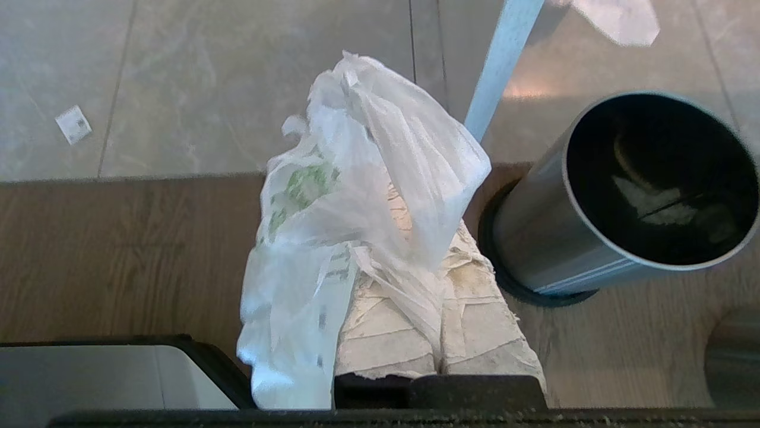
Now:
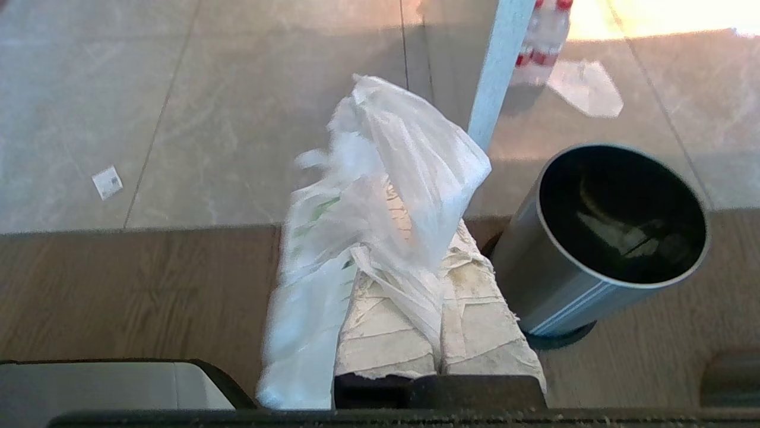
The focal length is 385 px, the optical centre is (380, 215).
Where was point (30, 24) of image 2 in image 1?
out of view
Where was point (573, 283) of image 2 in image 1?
[591, 254]
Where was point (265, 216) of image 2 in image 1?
[252, 163]
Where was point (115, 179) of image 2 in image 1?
[82, 121]
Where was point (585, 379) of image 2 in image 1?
[589, 337]
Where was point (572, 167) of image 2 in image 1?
[608, 119]
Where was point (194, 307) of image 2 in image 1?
[182, 264]
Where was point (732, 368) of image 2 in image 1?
[743, 327]
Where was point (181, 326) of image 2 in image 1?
[170, 283]
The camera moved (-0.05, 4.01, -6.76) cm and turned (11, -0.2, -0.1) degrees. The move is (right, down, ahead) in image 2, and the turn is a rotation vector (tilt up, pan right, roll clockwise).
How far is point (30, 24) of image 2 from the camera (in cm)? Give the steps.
Match in image 1: out of view, so can't triangulate
Estimated depth ≈ 112.5 cm
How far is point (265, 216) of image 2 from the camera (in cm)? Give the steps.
Match in image 1: (252, 163)
Lens distortion: small
Corrected for the turn = (252, 163) rotated by (-11, 0.2, 0.1) degrees = (254, 237)
Parallax in y = 237 - 216 = 21 px
Pixels from centre = 237 - 215 = 22 px
Depth = (focal length × move down - pixels from centre × move ahead) / parallax = (385 × 4.01 - 22 × (-6.76)) / 21 = (1543.85 - (-148.72)) / 21 = 1692.57 / 21 = 80.6 cm
